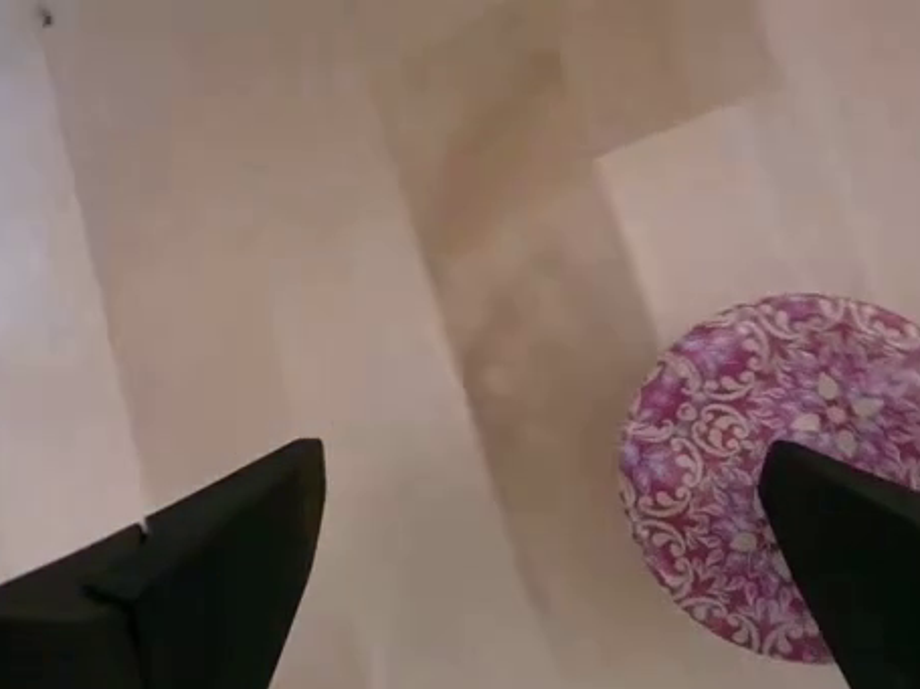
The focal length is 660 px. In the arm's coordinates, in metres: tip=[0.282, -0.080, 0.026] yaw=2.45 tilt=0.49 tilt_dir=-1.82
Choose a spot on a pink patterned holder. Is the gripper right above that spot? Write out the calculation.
Pink patterned holder: pixel (807, 370)
Going straight down, the gripper lands at: (578, 458)
Offset right in the image ≈ 0.043 m
Offset up in the image ≈ 0.017 m
Image right, in the arm's axes = (cos(yaw), sin(yaw)) = (cos(2.45), sin(2.45)) = (-0.770, 0.638)
Image up, in the arm's axes = (-sin(yaw), cos(yaw)) = (-0.638, -0.770)
Move = offset right × image right + offset up × image up = 0.043 × (-0.770, 0.638) + 0.017 × (-0.638, -0.770) = (-0.044, 0.014) m
New position = tip + move = (0.282, -0.080) + (-0.044, 0.014) = (0.238, -0.066) m
Length of the move = √((-0.044)² + 0.014²) = 0.046 m
Lined up (within 0.02 m)? 0.046 ≥ 0.02, so no
